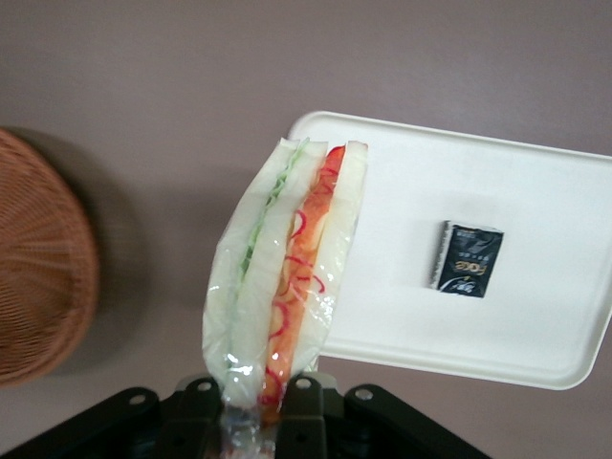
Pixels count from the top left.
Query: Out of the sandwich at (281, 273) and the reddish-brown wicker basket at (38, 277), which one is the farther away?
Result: the reddish-brown wicker basket
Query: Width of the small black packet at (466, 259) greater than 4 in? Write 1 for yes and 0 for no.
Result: 0
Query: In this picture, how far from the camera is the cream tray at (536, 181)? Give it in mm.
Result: It's roughly 390 mm from the lens.
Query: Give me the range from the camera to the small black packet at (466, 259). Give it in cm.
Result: It's about 38.8 cm away.
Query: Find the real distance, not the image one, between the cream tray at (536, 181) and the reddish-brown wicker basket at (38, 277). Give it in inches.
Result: Close to 22.1 in.
